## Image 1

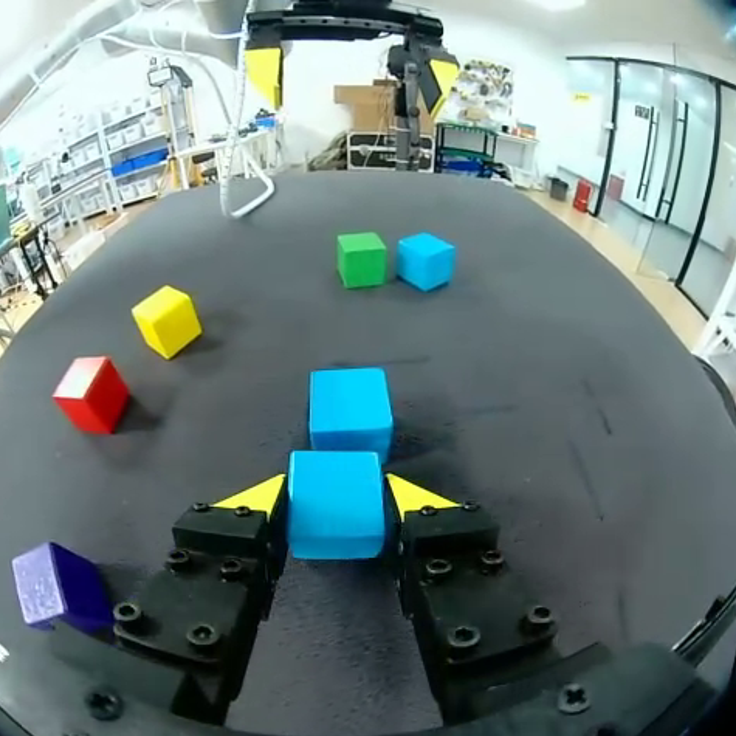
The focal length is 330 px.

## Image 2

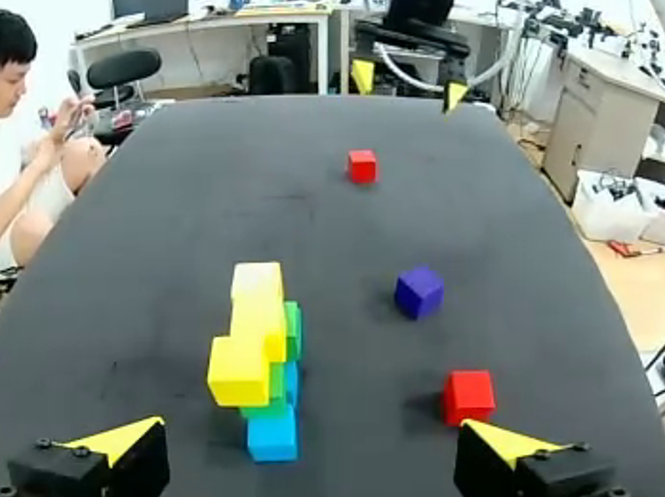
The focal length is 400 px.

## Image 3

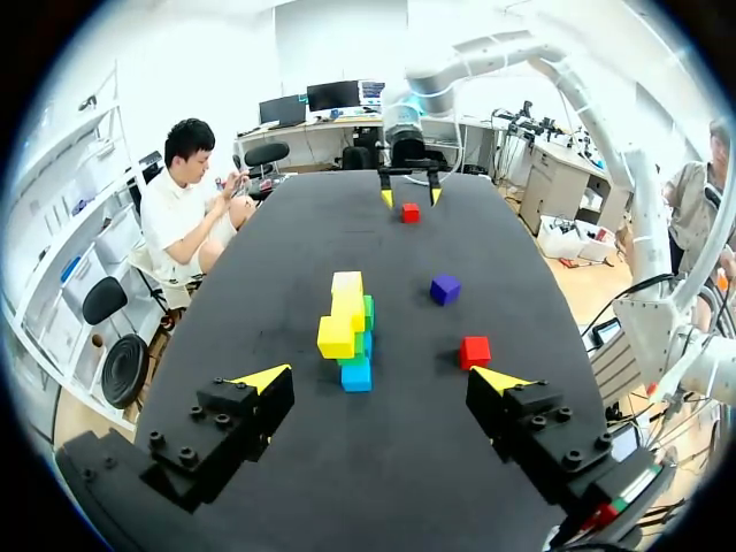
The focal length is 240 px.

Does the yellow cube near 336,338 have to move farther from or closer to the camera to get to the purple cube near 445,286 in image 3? farther
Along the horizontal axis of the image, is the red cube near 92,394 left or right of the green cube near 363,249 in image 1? left
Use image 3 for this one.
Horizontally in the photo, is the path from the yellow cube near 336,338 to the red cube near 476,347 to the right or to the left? right
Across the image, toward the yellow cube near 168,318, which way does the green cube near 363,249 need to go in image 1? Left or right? left
